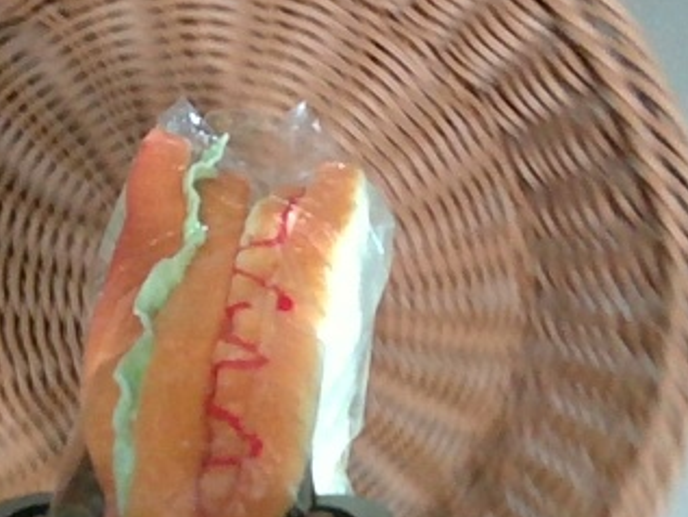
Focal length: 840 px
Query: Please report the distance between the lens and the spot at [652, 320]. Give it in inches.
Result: Depth: 10.2 inches.
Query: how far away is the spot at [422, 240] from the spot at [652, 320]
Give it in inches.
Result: I'd say 2.8 inches.
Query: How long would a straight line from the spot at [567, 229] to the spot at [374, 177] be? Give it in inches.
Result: Just about 2.5 inches.
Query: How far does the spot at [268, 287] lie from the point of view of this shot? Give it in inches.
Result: 5.8 inches.
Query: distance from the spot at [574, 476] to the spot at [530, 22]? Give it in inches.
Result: Around 5.6 inches.
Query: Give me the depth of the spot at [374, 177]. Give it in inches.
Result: Depth: 10.7 inches.
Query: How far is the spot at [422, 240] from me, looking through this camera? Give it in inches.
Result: The depth is 10.9 inches.
